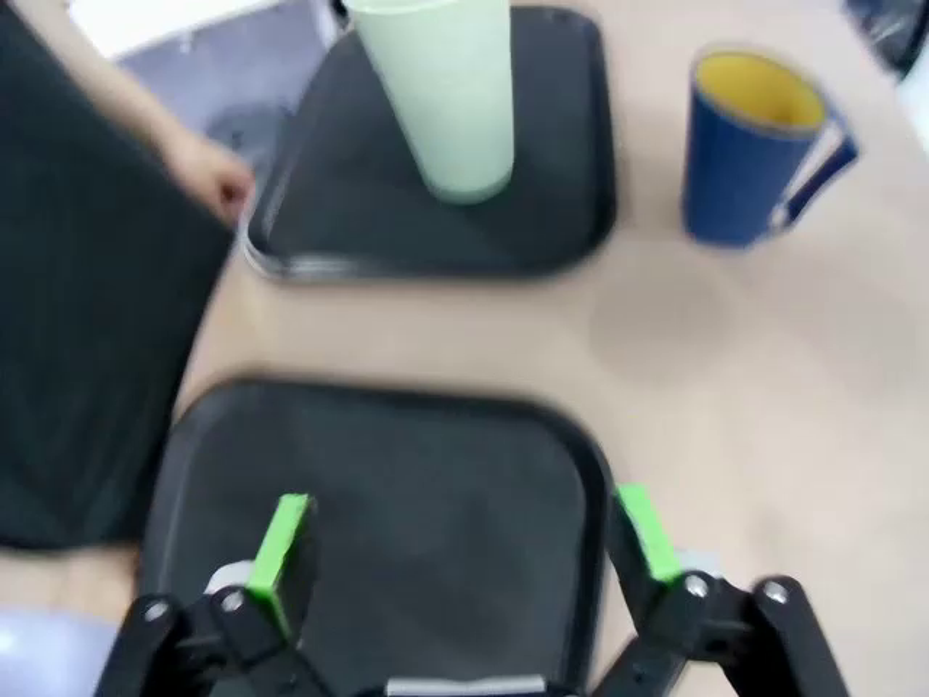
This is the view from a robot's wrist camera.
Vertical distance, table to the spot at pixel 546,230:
0.00 m
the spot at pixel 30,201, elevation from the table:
0.14 m
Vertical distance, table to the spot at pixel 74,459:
0.03 m
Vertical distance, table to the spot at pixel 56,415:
0.06 m
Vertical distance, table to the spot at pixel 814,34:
0.00 m
